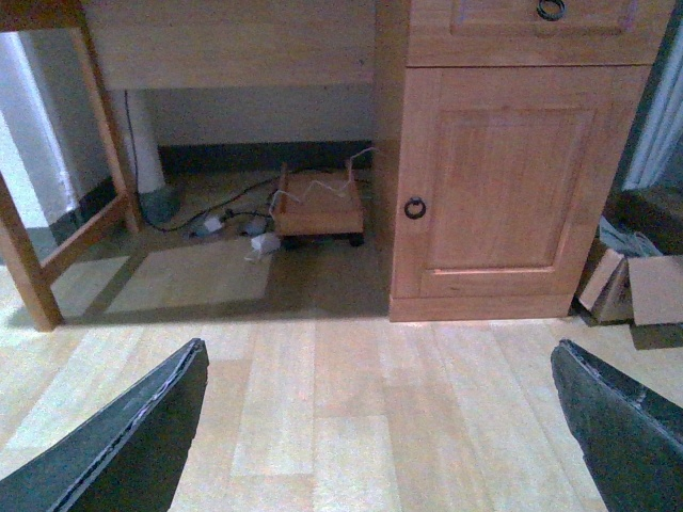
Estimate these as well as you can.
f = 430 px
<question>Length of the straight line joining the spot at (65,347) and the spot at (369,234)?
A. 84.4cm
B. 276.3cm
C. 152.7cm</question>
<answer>A. 84.4cm</answer>
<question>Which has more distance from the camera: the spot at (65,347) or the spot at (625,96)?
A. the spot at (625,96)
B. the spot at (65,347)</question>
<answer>B. the spot at (65,347)</answer>
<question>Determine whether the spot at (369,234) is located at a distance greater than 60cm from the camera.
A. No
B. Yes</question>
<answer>B. Yes</answer>
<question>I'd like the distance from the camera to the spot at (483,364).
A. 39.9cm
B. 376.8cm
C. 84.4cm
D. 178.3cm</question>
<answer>C. 84.4cm</answer>
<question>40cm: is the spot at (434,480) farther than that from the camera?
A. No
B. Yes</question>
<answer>B. Yes</answer>
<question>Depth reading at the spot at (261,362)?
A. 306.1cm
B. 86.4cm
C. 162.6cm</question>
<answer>B. 86.4cm</answer>
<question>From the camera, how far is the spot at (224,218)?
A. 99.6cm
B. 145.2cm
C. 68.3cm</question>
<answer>B. 145.2cm</answer>
